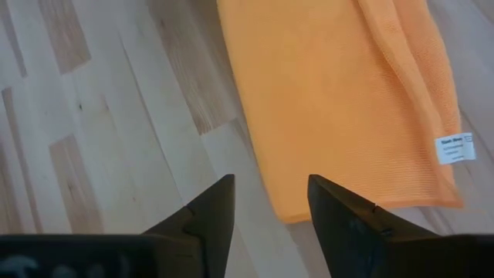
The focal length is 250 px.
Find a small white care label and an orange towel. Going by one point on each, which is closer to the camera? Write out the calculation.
Small white care label: at (455, 149), depth ≈ 20.7 cm
Orange towel: at (340, 62), depth ≈ 23.5 cm
Compare the depths: 20.7 < 23.5
Closer: small white care label
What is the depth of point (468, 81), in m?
0.220
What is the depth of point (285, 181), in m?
0.231
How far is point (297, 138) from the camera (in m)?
0.234
